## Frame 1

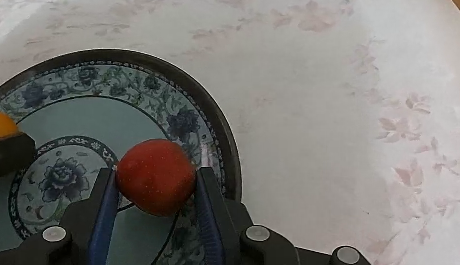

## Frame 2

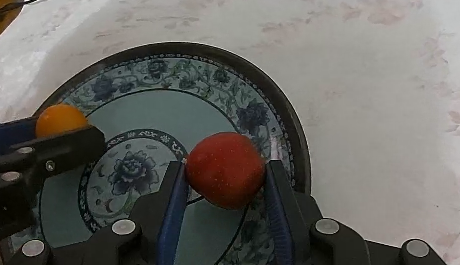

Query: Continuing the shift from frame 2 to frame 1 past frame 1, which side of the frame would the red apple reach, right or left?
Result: Left.
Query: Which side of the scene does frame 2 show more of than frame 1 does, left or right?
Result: Left.
